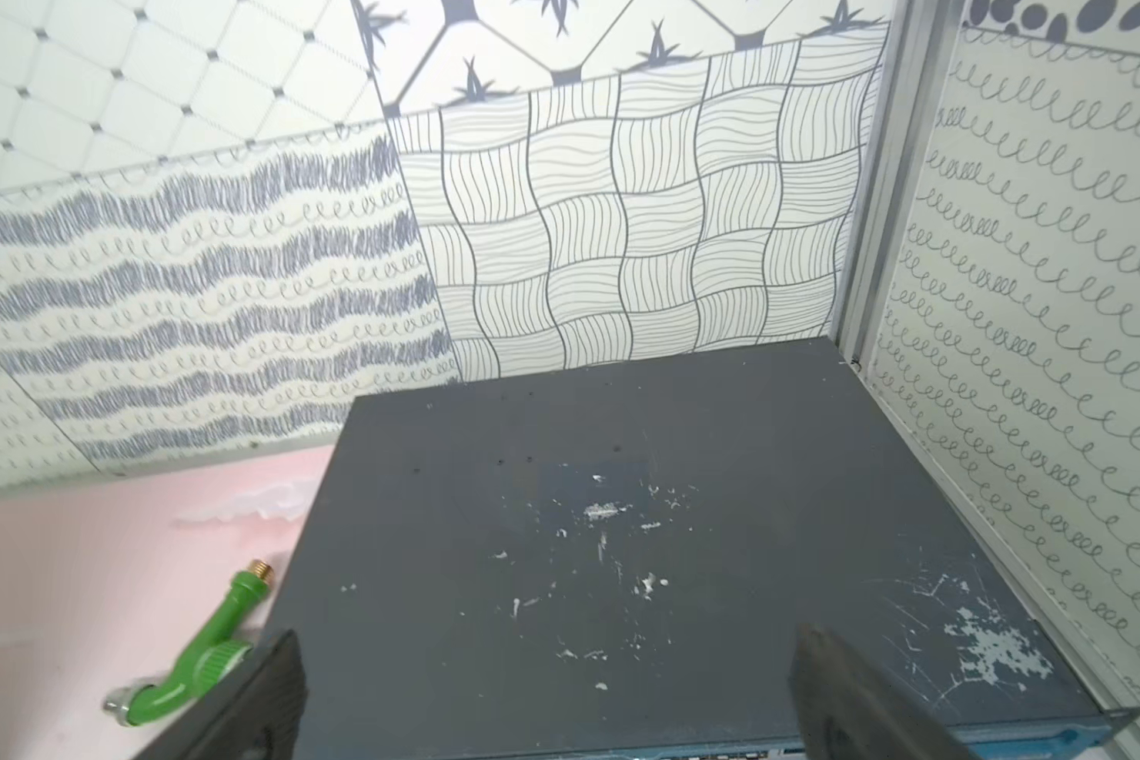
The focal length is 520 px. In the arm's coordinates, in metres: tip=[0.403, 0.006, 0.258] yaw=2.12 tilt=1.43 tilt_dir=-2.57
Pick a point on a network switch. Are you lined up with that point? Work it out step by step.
Network switch: pixel (609, 549)
Going straight down, the gripper lands: below the picture
Error right in the picture ≈ 0.013 m
Error up in the picture ≈ 0.167 m
Picture right, in the arm's axes = (cos(yaw), sin(yaw)) = (cos(2.12), sin(2.12)) = (-0.522, 0.853)
Picture up, in the arm's axes = (-sin(yaw), cos(yaw)) = (-0.853, -0.522)
Move = error right · picture right + error up · picture up = 0.013 · (-0.522, 0.853) + 0.167 · (-0.853, -0.522) = (-0.149, -0.076) m
New position = tip + move = (0.403, 0.006) + (-0.149, -0.076) = (0.254, -0.070) m
Length of the move = √((-0.149)² + (-0.076)²) = 0.167 m
Lined up (within 0.02 m)? 0.167 ≥ 0.02, so no
